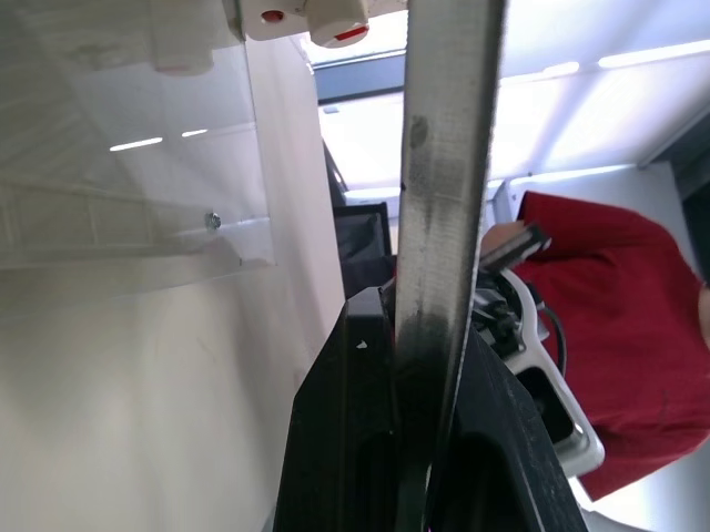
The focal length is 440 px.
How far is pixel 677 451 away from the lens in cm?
78.8

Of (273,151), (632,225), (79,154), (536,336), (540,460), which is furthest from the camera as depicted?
(632,225)

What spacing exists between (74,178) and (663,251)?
0.94 meters

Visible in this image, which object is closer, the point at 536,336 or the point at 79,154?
the point at 79,154

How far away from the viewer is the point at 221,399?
0.23 m

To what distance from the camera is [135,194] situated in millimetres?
174

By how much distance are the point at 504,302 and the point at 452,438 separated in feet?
0.55

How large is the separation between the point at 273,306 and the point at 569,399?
20.9 centimetres

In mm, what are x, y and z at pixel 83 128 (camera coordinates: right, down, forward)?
(-93, -49, 149)

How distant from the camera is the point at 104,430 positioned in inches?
5.65

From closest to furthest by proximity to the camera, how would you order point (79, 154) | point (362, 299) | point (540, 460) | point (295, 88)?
1. point (540, 460)
2. point (362, 299)
3. point (79, 154)
4. point (295, 88)

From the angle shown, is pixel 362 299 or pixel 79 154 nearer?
pixel 362 299

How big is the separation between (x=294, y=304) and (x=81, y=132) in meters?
0.26

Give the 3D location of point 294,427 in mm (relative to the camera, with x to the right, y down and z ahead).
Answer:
(-9, 23, 63)

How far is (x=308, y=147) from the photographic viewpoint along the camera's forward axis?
21.95 inches

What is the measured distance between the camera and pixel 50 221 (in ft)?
0.43

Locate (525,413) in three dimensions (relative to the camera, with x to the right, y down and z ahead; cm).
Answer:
(2.5, 2.1, 6.4)

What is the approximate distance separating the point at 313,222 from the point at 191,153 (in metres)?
0.32

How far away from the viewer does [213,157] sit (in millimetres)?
252

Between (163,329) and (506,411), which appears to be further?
(163,329)

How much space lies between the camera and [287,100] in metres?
0.46

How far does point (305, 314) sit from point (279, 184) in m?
0.13

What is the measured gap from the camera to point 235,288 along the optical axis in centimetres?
26.5
